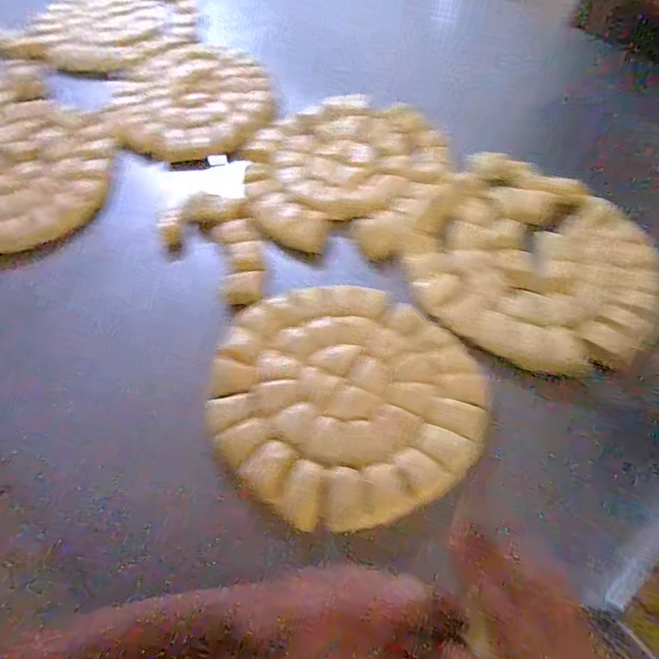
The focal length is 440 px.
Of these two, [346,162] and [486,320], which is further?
[346,162]

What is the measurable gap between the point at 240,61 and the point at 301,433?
0.653 m

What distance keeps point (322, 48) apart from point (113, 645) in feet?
3.243

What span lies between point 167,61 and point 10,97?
10.45 inches

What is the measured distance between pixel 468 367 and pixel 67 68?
2.847 feet

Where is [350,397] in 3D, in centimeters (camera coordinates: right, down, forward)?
(2.2, 7.2, 46.8)

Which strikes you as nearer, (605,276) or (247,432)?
(247,432)

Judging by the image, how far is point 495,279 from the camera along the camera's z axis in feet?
1.755

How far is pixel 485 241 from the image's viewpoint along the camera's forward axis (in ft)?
1.813

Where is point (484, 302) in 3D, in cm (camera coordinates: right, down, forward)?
(18.2, -3.1, 51.8)

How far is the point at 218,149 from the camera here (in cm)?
68.7

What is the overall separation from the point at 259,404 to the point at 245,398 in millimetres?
16

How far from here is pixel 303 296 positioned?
0.529 meters

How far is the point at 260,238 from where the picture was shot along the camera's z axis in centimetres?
58.3

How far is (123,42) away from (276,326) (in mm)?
721

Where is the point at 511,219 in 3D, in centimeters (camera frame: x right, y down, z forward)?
(24.2, -14.7, 58.5)

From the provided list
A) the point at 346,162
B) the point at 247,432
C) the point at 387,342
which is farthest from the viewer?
the point at 346,162

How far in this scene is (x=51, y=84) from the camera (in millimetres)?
769

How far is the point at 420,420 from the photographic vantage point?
45.1 centimetres

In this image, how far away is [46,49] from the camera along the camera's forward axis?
0.780 meters

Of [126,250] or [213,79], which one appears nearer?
[126,250]

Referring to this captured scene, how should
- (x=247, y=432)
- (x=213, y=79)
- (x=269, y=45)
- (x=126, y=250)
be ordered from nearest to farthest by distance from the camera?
(x=247, y=432), (x=126, y=250), (x=213, y=79), (x=269, y=45)

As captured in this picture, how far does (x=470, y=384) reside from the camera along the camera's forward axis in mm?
463
